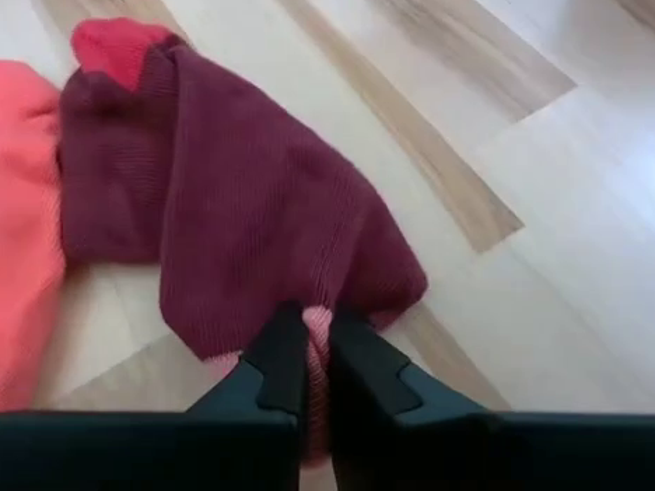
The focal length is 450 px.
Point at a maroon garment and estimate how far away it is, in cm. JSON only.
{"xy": [210, 190], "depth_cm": 11.7}
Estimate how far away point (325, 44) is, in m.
0.152
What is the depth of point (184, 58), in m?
0.130
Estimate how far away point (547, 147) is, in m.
0.128
